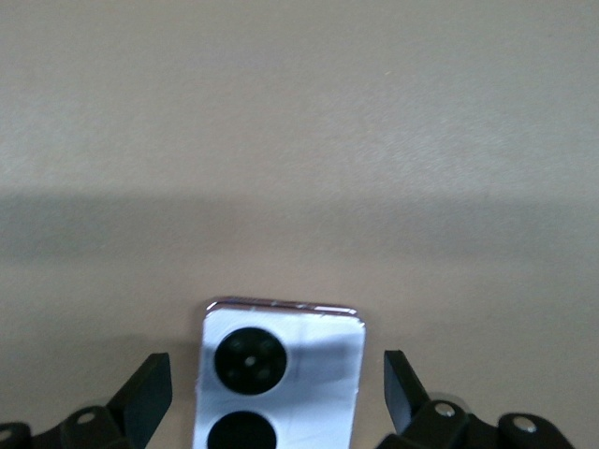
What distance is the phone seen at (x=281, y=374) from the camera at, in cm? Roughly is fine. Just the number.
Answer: 16
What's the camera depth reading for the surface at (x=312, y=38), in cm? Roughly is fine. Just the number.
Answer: 16
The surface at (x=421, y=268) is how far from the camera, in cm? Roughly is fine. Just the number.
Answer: 18
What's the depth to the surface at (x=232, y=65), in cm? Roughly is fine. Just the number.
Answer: 16
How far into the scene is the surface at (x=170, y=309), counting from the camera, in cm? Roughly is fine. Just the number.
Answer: 17
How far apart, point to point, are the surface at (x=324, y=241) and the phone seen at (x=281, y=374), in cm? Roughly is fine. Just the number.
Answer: 6
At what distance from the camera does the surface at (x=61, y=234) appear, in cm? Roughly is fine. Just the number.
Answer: 16
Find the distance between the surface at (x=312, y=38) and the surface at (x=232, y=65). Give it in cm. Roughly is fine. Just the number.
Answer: 4
